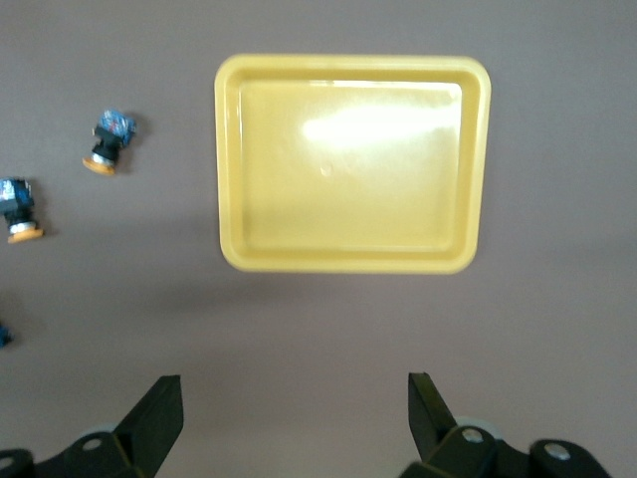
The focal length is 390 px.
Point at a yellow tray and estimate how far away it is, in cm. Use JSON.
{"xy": [350, 156], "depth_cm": 50.0}
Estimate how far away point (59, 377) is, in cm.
57.0
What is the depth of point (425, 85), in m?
0.480
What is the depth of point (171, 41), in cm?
47.5
